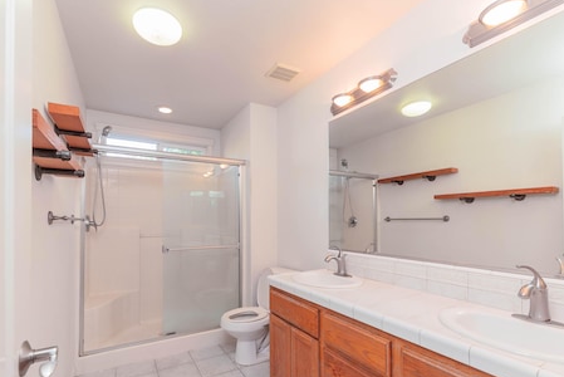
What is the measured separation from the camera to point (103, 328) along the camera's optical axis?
2359 millimetres

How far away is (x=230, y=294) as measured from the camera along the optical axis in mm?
2779

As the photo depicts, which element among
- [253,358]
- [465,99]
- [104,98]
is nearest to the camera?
[465,99]

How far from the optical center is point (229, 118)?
3.25 metres

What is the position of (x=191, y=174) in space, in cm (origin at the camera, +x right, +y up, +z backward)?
(-93, 12, -276)

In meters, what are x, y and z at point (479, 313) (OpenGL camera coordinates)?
(0.83, -0.54, -1.16)

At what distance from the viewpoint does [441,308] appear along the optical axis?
48.0 inches

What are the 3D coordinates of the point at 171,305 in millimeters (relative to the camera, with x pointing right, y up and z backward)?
(-1089, -1162, -2524)

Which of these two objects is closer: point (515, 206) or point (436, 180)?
point (515, 206)

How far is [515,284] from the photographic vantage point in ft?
3.86

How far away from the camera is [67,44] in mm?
1875

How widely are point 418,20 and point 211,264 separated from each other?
99.5 inches

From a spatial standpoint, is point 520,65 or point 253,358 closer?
point 520,65

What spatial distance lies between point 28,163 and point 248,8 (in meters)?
1.47

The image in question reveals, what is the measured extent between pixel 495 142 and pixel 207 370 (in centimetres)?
245

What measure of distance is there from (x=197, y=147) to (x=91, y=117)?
1.16 m

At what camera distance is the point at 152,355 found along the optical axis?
226 centimetres

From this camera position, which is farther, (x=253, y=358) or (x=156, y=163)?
(x=156, y=163)

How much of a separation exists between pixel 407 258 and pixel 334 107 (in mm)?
1216

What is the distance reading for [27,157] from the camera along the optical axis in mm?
640

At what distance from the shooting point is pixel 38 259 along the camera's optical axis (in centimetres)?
120

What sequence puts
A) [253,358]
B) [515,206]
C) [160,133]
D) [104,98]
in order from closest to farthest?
[515,206], [253,358], [104,98], [160,133]

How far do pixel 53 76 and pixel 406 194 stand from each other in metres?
2.12
